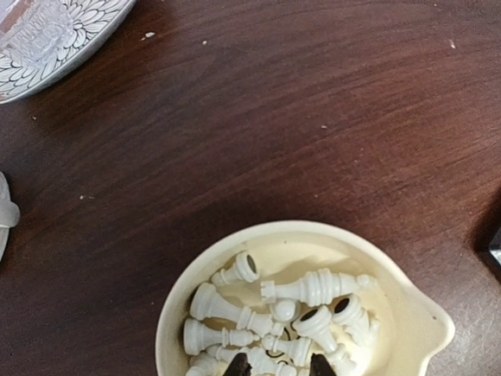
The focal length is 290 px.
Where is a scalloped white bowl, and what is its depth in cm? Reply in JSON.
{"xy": [288, 248], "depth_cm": 14.9}
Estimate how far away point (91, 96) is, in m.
0.188
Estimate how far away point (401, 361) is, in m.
0.126
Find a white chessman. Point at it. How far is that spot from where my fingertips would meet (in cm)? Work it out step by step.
Where the fingertips would meet: at (280, 366), depth ~ 9.3 cm
White chessman: at (209, 304), depth ~ 13.4 cm
Forward = object depth - fingertip depth = 13.4 - 9.3 = 4.1 cm
Right of the fingertips ~ -3.4 cm
Down from the fingertips ~ -1.0 cm
Total distance = sqrt(forward**2 + right**2 + down**2) = sqrt(4.1**2 + (-3.4)**2 + (-1.0)**2) = 5.4 cm
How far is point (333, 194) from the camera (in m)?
0.166
